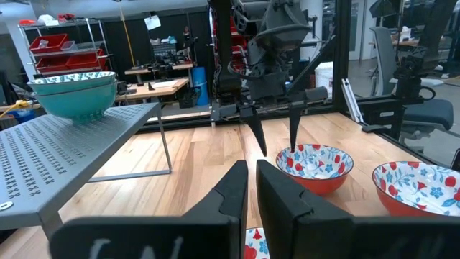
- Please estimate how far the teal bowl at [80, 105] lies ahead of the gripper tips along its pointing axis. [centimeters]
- ~23.4 cm
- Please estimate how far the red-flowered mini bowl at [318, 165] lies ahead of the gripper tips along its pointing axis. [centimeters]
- ~28.2 cm
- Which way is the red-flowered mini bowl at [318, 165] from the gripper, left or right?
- right
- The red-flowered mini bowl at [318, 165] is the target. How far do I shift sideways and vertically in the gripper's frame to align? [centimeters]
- right by 14.8 cm / down by 14.6 cm
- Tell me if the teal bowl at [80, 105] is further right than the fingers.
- no
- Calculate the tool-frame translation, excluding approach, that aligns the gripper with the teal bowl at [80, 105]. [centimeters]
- left by 23.2 cm / down by 2.4 cm
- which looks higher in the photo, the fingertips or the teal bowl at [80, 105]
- the teal bowl at [80, 105]
